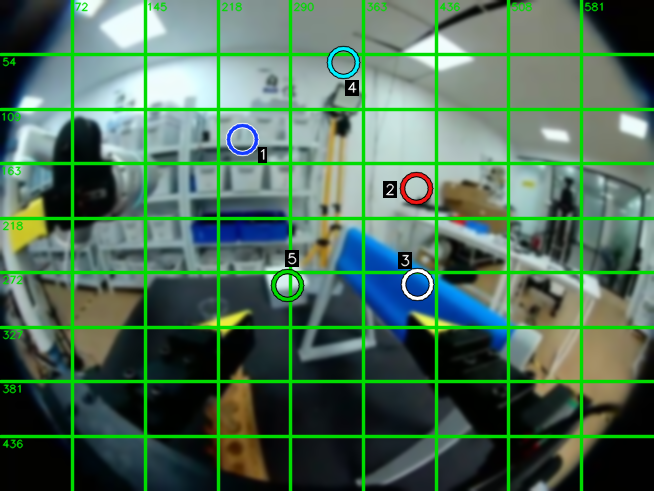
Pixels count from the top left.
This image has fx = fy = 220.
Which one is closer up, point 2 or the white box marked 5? white box marked 5
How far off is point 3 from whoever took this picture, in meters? 0.18
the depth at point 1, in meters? 1.68
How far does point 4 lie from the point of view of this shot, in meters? 1.99
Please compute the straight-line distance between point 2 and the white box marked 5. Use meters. 2.77
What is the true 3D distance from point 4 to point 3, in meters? 2.85
